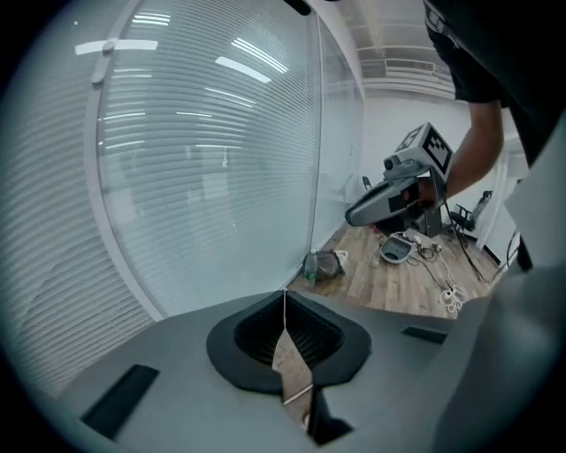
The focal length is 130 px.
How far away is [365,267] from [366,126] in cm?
310.6

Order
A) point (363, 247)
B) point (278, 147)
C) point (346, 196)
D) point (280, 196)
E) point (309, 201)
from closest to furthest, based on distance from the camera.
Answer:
point (278, 147) → point (280, 196) → point (309, 201) → point (363, 247) → point (346, 196)

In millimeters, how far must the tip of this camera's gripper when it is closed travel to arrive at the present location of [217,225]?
445

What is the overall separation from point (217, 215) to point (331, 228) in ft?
5.16

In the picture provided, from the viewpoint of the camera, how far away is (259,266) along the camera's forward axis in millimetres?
747

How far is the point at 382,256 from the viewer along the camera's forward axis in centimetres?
128.5

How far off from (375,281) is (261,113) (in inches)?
58.23

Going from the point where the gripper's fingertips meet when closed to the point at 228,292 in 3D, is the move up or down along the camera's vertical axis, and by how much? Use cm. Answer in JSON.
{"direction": "down", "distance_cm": 27.5}

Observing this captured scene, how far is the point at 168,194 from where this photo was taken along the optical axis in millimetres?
305

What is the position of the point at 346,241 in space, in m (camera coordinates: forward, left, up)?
(1.712, -0.846, -0.207)

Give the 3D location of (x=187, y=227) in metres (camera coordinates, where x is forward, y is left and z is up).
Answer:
(0.380, 0.312, -0.003)

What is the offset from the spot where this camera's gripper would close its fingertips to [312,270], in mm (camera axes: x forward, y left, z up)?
(862, -209, -277)

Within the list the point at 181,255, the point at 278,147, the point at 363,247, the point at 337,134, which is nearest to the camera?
the point at 181,255

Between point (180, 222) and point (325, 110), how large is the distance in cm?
123.9

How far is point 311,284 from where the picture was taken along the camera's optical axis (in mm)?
1020

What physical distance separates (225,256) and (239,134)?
48.7 cm

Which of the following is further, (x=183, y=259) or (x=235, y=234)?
(x=235, y=234)

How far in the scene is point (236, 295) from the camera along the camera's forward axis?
64.8cm

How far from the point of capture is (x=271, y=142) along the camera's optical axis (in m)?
0.56

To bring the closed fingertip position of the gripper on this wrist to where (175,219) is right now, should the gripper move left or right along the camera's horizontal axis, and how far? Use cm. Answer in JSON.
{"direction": "left", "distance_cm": 33.8}

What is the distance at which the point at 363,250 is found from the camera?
4.947 feet

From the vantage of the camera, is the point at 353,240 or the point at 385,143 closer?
the point at 353,240

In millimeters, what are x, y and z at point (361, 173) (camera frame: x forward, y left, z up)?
(2771, -1820, 1250)

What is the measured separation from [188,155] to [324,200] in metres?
1.16

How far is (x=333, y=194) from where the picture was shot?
1.47m

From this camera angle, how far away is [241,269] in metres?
0.64
